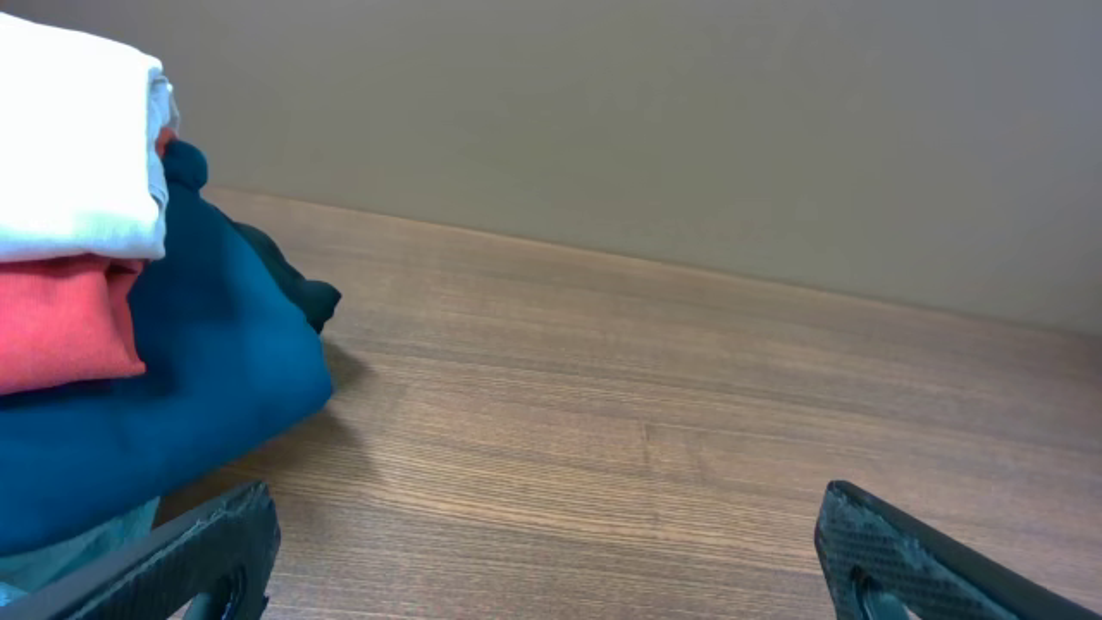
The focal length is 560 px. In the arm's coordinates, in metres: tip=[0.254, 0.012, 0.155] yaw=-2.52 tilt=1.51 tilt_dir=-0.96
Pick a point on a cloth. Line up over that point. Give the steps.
Cloth: at (66, 329)
Where the gripper would land: below the picture
Offset right in the picture ≈ -0.164 m
Offset up in the picture ≈ 0.098 m
Picture right, in the arm's axes = (cos(yaw), sin(yaw)) = (cos(-2.52), sin(-2.52)) = (-0.813, -0.582)
Picture up, in the arm's axes = (-sin(yaw), cos(yaw)) = (0.582, -0.813)
Move = offset right · picture right + offset up · picture up = -0.164 · (-0.813, -0.582) + 0.098 · (0.582, -0.813) = (0.190, 0.016) m
Goal = tip + move = (0.254, 0.012) + (0.190, 0.016) = (0.444, 0.028) m
Distance to move = √(0.190² + 0.016²) = 0.191 m
Already lined up (within 0.02 m)? 0.191 ≥ 0.02, so no
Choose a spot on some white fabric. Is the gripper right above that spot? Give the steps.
White fabric: at (86, 92)
Where the gripper would land: below the picture
Offset right in the picture ≈ -0.199 m
Offset up in the picture ≈ 0.178 m
Picture right, in the arm's axes = (cos(yaw), sin(yaw)) = (cos(-2.52), sin(-2.52)) = (-0.813, -0.582)
Picture up, in the arm's axes = (-sin(yaw), cos(yaw)) = (0.582, -0.813)
Move = offset right · picture right + offset up · picture up = -0.199 · (-0.813, -0.582) + 0.178 · (0.582, -0.813) = (0.265, -0.029) m
Goal = tip + move = (0.254, 0.012) + (0.265, -0.029) = (0.519, -0.017) m
Distance to move = √(0.265² + (-0.029)²) = 0.267 m
Lined up (within 0.02 m)? 0.267 ≥ 0.02, so no
